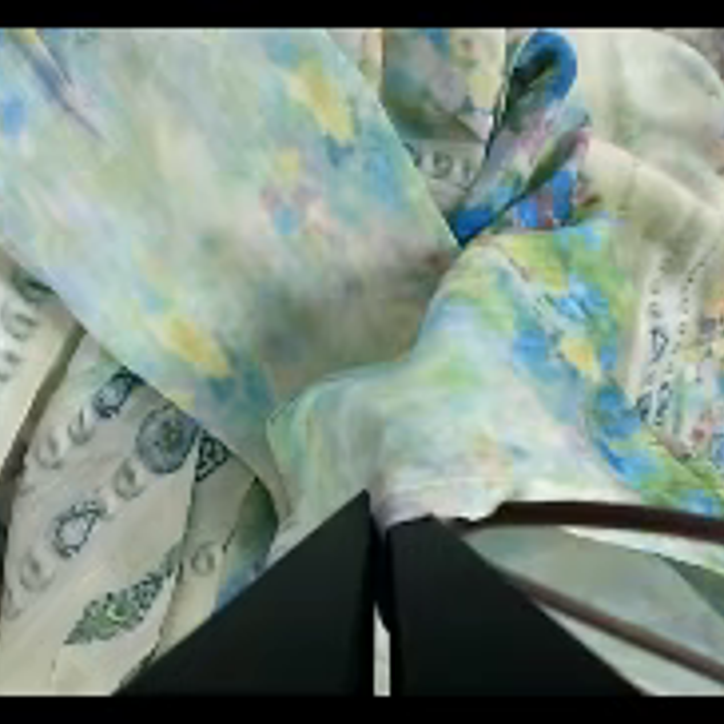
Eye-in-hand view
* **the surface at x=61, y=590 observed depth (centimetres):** 25.6
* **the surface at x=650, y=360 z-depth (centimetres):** 44.7
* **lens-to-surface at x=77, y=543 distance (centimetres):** 25.5
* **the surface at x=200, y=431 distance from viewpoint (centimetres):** 26.6
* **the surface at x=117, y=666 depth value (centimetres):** 26.5
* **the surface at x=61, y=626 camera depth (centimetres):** 25.7
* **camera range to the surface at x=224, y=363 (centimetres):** 26.6
